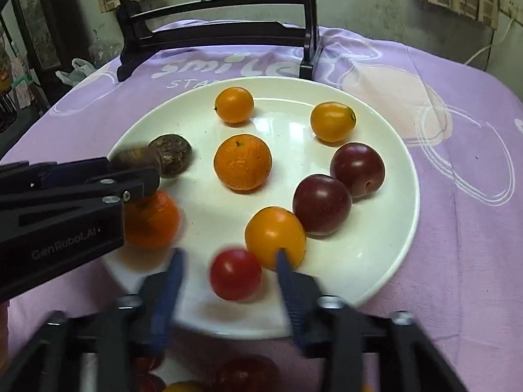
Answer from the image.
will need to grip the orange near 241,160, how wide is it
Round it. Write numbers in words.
four centimetres

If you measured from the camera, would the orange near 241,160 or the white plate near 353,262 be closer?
the white plate

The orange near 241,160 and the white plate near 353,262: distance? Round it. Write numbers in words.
ten centimetres

